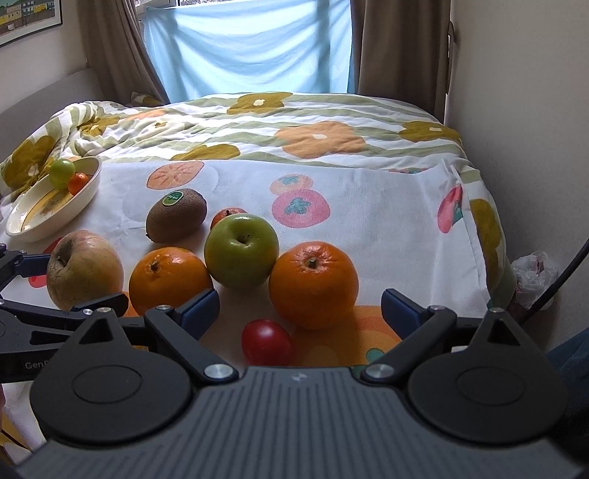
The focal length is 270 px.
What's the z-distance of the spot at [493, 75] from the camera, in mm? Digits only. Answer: 676
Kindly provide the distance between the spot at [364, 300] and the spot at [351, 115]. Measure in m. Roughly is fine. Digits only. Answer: 0.90
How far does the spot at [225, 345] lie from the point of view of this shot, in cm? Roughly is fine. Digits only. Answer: 16
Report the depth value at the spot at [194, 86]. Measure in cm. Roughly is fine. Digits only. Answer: 147
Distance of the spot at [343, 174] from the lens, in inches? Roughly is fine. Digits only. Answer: 13
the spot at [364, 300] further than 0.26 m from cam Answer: no
